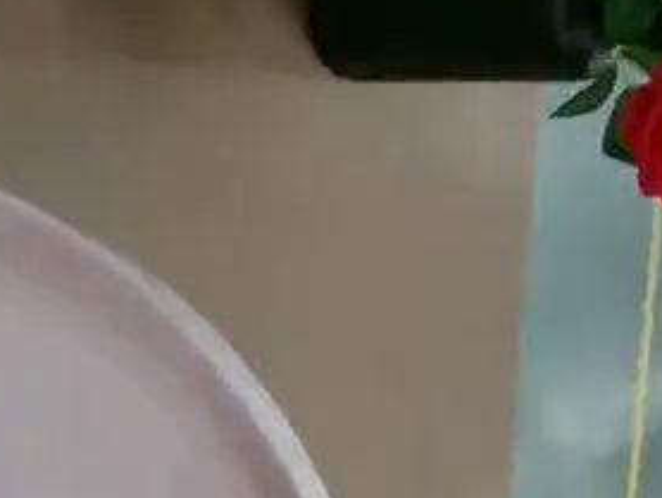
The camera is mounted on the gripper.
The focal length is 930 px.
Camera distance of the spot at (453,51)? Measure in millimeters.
Approx. 570 mm.
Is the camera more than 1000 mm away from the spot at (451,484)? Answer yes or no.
No.
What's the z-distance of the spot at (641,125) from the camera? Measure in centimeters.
Approx. 44.3 cm.
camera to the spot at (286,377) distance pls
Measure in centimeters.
Approx. 64.7 cm.
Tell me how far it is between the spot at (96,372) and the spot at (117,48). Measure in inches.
Approx. 15.4 in.
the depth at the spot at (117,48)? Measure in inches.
Approx. 20.8 in.
